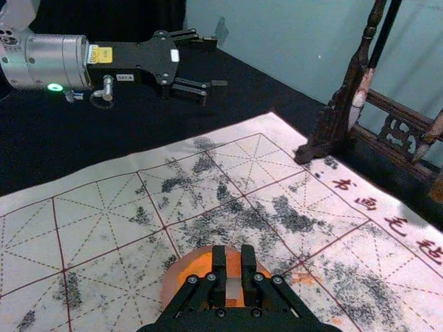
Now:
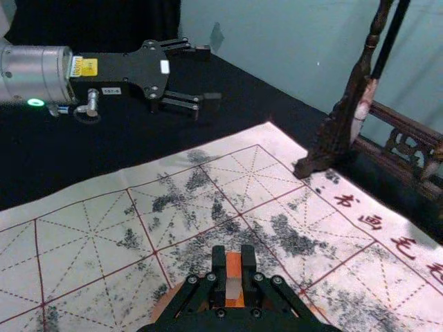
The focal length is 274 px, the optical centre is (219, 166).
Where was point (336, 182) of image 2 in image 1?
[335, 167]
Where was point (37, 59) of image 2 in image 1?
[57, 47]
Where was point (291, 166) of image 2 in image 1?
[291, 152]
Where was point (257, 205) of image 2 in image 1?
[260, 187]
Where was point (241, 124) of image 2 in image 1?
[244, 114]
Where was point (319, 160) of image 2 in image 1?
[318, 146]
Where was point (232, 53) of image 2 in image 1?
[236, 47]
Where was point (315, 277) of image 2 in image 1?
[313, 250]
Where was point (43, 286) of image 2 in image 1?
[63, 255]
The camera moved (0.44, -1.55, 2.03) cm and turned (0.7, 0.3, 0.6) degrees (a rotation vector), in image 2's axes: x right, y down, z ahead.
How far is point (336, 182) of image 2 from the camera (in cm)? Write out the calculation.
Same point in image 1: (335, 167)
Lens distortion: small
With the camera's turn undone = (335, 167) rotated by (-0.7, -0.3, -0.6) degrees = (333, 169)
Disparity in y = 169 − 182 = -13 px
Pixels from centre = 169 − 166 = 3 px
Depth = (focal length × move down − pixels from centre × move ahead) ÷ disparity = (274 × (-1.55) − 3 × 2.03) ÷ (-13) = (-424.7 − 6.09) ÷ (-13) = -430.79 ÷ (-13) = 33.1 cm
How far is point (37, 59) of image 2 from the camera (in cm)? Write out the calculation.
Same point in image 1: (57, 47)
Lens distortion: small
With the camera's turn undone = (57, 47) rotated by (-0.7, -0.3, -0.6) degrees = (55, 52)
Disparity in x = 55 − 37 = 18 px
Pixels from centre = 55 − 219 = -164 px
Depth = (focal length × move right − pixels from centre × move ahead) ÷ disparity = (274 × 0.44 − (-164) × 2.03) ÷ 18 = (120.56 − (-332.92)) ÷ 18 = 453.48 ÷ 18 = 25.2 cm
